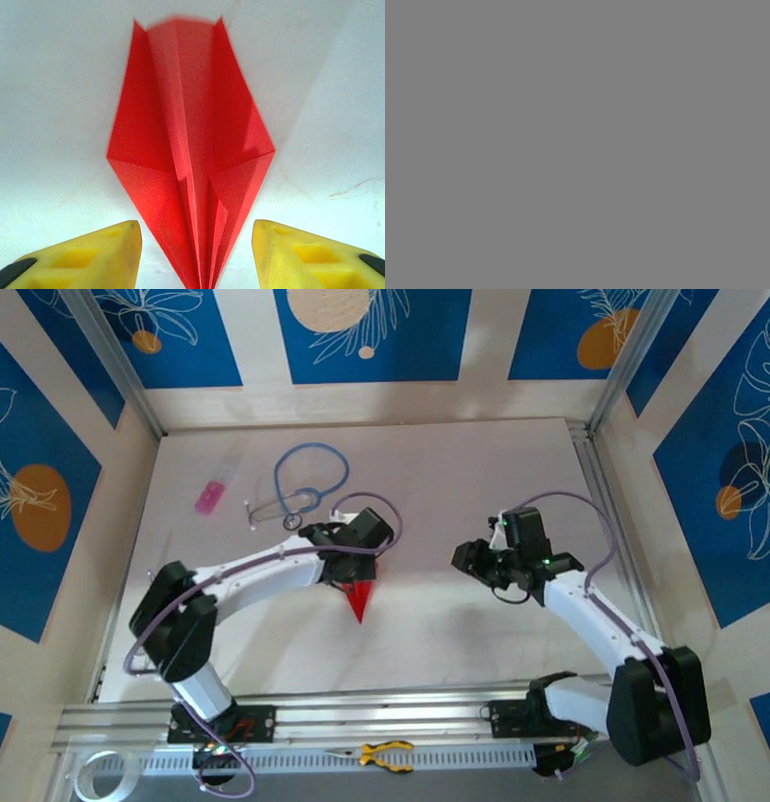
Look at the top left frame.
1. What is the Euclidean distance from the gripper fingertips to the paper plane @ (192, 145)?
Around 2.4in.
